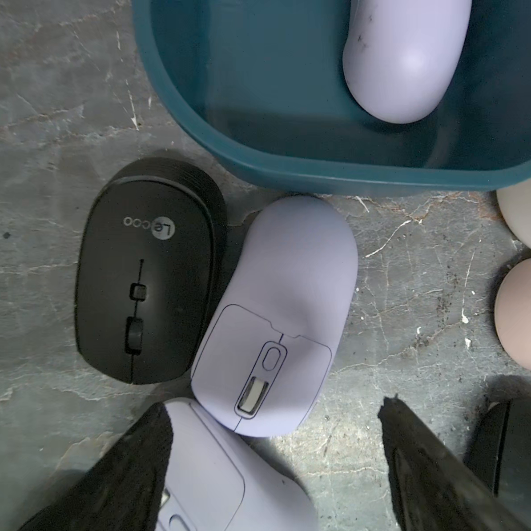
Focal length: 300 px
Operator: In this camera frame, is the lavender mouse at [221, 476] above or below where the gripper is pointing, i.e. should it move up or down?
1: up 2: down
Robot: 2
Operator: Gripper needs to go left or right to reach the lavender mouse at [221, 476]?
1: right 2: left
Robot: 2
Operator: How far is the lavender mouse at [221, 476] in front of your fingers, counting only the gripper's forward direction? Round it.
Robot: 1 centimetre.
